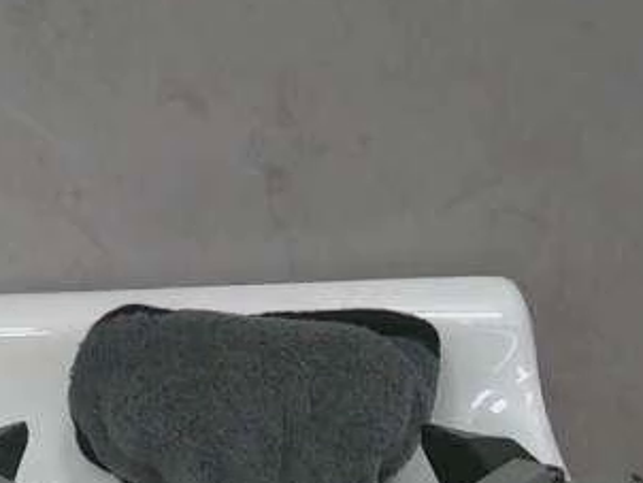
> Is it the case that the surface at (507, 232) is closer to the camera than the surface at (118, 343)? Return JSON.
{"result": false}
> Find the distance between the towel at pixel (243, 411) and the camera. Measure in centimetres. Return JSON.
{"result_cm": 22.1}
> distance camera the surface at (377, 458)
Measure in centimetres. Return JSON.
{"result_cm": 22.5}
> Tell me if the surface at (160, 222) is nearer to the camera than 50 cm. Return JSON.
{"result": true}
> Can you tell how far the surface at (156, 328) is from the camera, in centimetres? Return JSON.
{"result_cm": 24.1}
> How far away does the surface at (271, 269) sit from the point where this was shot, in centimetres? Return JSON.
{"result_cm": 29.1}
